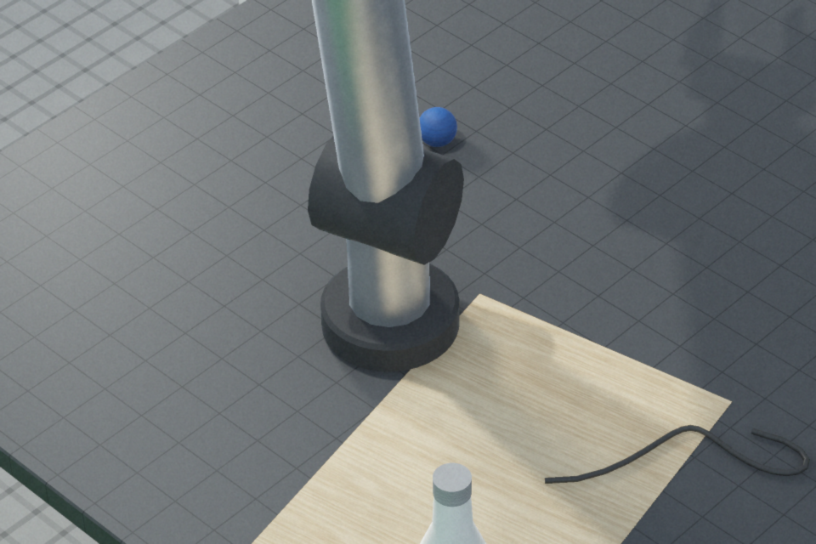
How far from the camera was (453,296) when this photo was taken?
249.3 cm

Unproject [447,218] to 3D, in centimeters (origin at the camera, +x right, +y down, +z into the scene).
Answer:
(3.5, -4.7, 241.1)

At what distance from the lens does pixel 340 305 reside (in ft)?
8.159

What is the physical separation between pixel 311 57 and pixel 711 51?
416mm

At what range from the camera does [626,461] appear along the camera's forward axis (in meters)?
2.377

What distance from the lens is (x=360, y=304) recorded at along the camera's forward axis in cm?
246.1

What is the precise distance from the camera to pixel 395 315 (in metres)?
2.456

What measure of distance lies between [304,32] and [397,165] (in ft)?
1.815

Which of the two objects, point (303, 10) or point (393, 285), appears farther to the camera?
point (303, 10)

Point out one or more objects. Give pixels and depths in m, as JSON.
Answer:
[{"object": "ball", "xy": [438, 127], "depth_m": 2.677}]

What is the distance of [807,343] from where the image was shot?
2.489 m

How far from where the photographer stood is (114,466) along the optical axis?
2.393m

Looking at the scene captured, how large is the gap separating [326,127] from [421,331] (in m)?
0.350

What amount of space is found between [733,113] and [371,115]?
1.927 feet

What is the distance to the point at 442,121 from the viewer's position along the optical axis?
2.678m

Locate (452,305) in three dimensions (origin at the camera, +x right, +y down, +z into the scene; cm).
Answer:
(4.1, 3.1, 248.4)

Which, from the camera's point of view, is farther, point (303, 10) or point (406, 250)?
point (303, 10)
